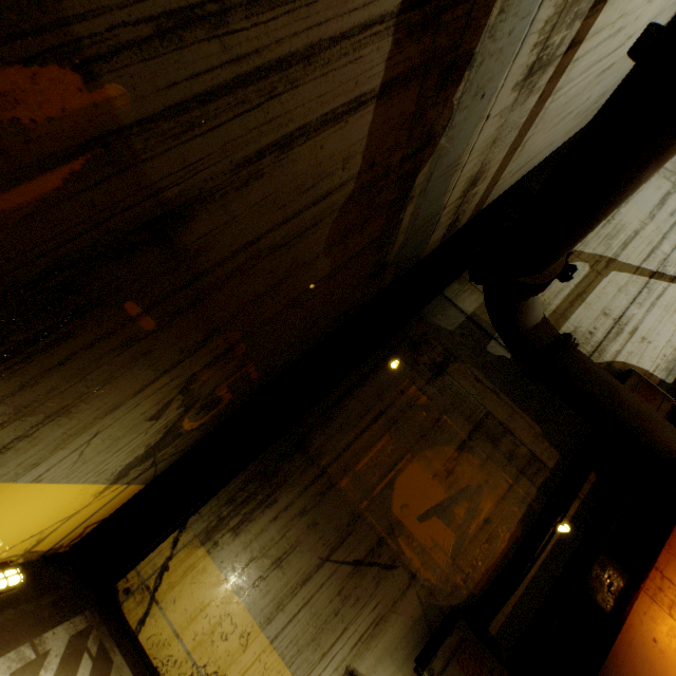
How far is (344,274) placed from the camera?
119 inches

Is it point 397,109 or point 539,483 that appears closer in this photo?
point 397,109

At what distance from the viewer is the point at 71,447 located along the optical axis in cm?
196

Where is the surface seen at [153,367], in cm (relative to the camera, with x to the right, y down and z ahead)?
(-107, 17, 197)

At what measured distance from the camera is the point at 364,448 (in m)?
3.75

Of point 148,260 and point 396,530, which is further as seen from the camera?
point 396,530

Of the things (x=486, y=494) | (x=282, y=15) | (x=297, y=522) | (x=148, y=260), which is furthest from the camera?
(x=486, y=494)

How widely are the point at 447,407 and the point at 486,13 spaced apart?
3411mm

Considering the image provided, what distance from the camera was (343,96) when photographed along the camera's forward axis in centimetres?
152

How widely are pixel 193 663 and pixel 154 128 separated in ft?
13.2

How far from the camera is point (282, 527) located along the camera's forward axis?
339 cm

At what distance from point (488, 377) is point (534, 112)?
9.69 ft

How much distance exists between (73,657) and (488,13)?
15.7 feet

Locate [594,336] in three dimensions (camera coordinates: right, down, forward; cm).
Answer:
(344, -2, 454)

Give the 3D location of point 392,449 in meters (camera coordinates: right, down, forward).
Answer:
(0.61, 1.24, 3.77)

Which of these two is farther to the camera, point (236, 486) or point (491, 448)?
point (491, 448)

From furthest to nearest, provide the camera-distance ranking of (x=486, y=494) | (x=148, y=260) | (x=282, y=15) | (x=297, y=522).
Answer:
1. (x=486, y=494)
2. (x=297, y=522)
3. (x=148, y=260)
4. (x=282, y=15)

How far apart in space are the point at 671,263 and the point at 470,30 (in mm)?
5521

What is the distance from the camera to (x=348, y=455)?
12.2 feet

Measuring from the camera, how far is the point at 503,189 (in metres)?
5.09

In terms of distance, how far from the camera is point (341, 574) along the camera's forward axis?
3.27 m

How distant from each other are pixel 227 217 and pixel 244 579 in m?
3.30

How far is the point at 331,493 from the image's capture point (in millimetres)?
3545
